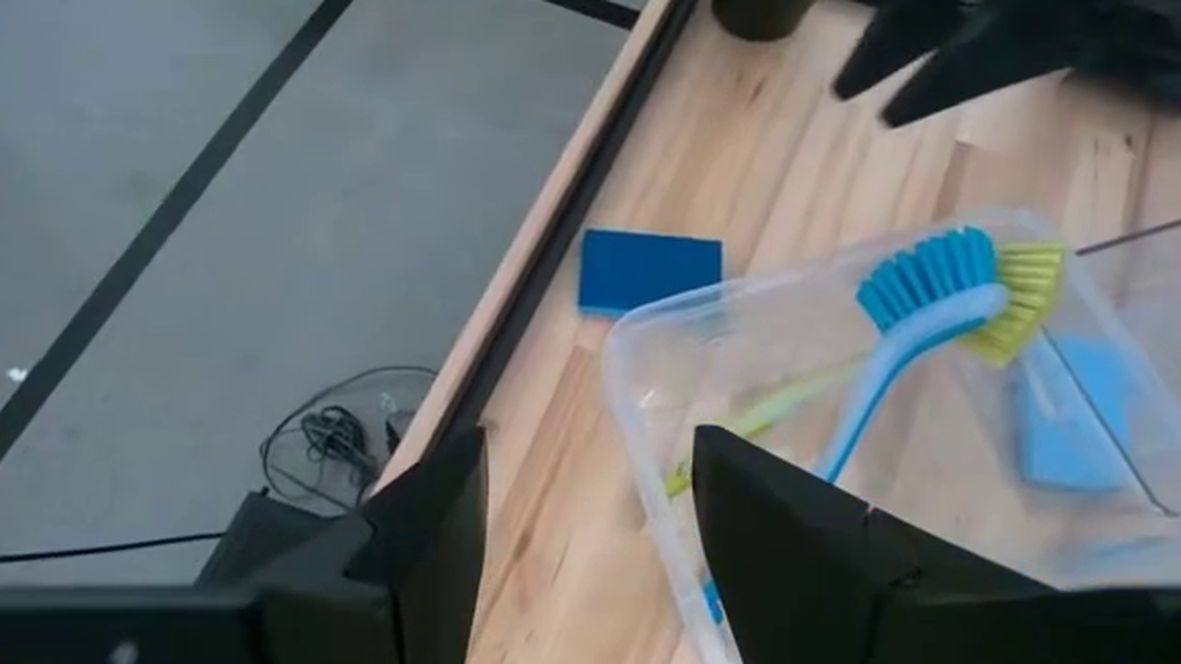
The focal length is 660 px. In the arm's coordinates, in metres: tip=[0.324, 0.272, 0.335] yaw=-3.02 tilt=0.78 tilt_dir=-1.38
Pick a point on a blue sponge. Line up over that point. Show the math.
Blue sponge: pixel (644, 267)
Spot straight below the gripper: (588, 599)
Offset right in the picture ≈ 0.050 m
Offset up in the picture ≈ 0.231 m
Picture right, in the arm's axes = (cos(yaw), sin(yaw)) = (cos(-3.02), sin(-3.02)) = (-0.993, -0.121)
Picture up, in the arm's axes = (-sin(yaw), cos(yaw)) = (0.121, -0.993)
Move = offset right × picture right + offset up × picture up = 0.050 × (-0.993, -0.121) + 0.231 × (0.121, -0.993) = (-0.022, -0.235) m
Target = tip + move = (0.324, 0.272) + (-0.022, -0.235) = (0.302, 0.037) m
Distance to move = √((-0.022)² + (-0.235)²) = 0.236 m
Lined up before moving (within 0.02 m)? 0.236 ≥ 0.02, so no
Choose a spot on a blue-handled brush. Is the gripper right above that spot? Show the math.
Blue-handled brush: pixel (951, 290)
Spot straight below the gripper: (588, 599)
Offset right in the picture ≈ 0.181 m
Offset up in the picture ≈ 0.129 m
Picture right, in the arm's axes = (cos(yaw), sin(yaw)) = (cos(-3.02), sin(-3.02)) = (-0.993, -0.121)
Picture up, in the arm's axes = (-sin(yaw), cos(yaw)) = (0.121, -0.993)
Move = offset right × picture right + offset up × picture up = 0.181 × (-0.993, -0.121) + 0.129 × (0.121, -0.993) = (-0.164, -0.150) m
Target = tip + move = (0.324, 0.272) + (-0.164, -0.150) = (0.160, 0.122) m
Distance to move = √((-0.164)² + (-0.150)²) = 0.222 m
Lined up (within 0.02 m)? 0.222 ≥ 0.02, so no
